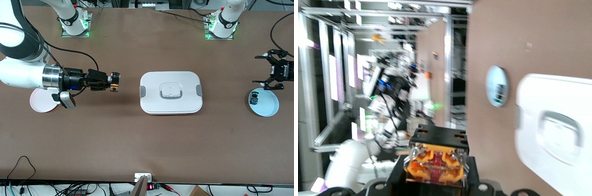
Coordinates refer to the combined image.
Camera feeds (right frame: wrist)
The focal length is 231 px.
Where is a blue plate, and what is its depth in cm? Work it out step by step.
Location: (497, 86)
Opposite edges: (497, 67), (497, 106)
Apparent span = 106 - 67 = 39 px
Actual span ≈ 18.1 cm
Distance = focal length * actual span / apparent span = 231 * 18.1 / 39 = 107.2 cm
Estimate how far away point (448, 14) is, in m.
2.091
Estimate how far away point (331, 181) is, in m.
0.801
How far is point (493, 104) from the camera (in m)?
1.093
